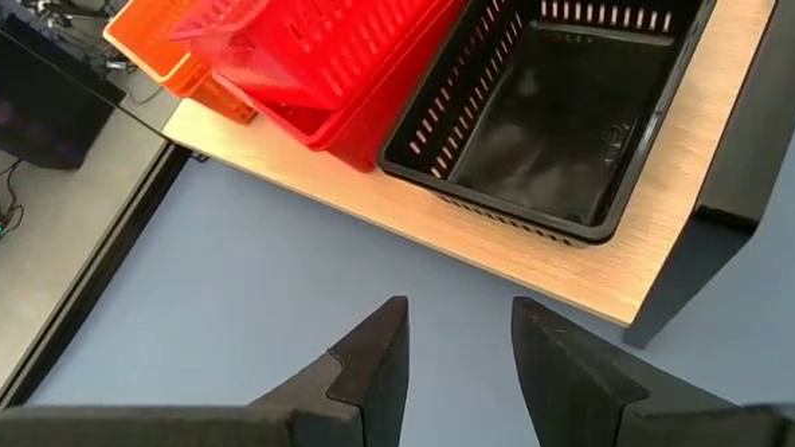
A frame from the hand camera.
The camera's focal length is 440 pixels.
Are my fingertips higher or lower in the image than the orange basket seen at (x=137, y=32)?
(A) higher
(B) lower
B
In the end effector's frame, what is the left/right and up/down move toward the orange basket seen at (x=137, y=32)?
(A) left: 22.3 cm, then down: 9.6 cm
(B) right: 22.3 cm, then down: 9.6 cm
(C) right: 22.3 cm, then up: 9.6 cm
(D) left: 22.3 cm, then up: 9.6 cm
D
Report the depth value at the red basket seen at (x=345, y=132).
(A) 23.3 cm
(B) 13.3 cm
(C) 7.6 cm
A
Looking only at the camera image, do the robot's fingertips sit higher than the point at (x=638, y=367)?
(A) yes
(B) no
A
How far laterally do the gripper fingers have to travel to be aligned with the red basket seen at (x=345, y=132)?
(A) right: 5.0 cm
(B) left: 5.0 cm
B
